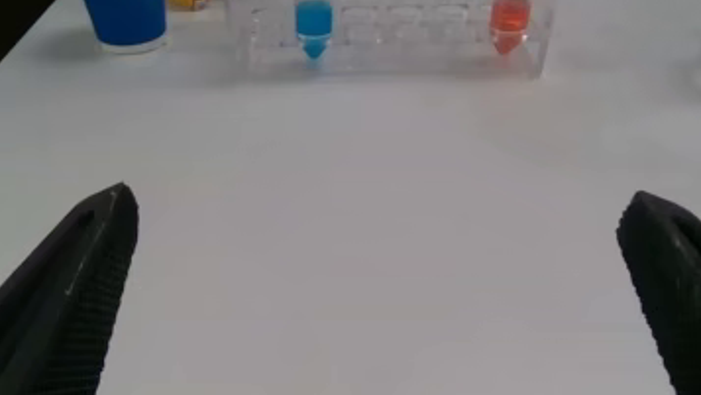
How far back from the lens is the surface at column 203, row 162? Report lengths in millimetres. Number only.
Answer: 403
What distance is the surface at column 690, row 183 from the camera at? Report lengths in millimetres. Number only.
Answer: 387
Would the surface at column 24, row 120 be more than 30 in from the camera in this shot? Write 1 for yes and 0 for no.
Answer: 0
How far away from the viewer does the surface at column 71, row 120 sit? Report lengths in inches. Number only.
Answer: 17.5
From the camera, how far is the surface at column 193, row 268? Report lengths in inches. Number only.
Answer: 12.8
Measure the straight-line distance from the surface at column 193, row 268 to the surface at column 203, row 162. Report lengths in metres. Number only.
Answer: 0.099
